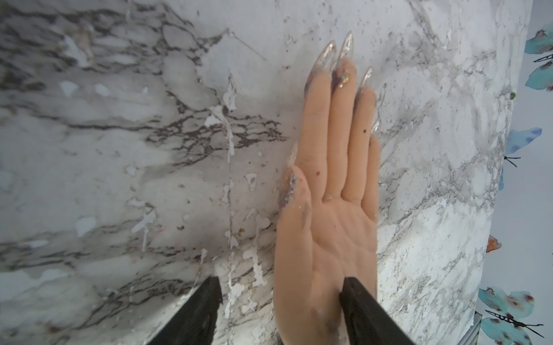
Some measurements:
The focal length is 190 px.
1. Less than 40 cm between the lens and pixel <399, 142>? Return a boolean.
True
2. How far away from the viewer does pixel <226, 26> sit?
~9.3 cm
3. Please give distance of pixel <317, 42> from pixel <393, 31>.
~8.7 cm
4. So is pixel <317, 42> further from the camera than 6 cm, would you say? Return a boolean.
True
